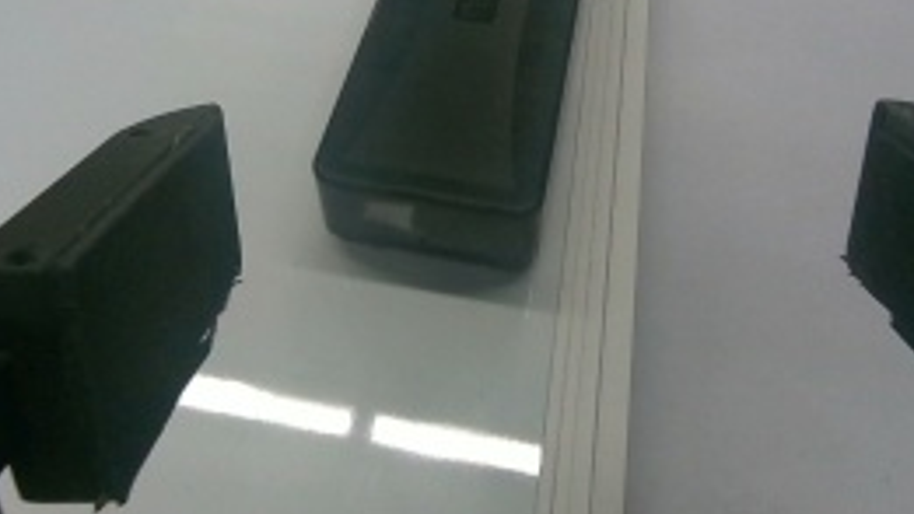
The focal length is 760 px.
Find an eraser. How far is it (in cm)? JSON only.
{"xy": [467, 47], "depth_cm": 18.1}
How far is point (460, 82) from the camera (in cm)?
17.5
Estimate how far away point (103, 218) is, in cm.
7.1
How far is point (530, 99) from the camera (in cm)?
17.4
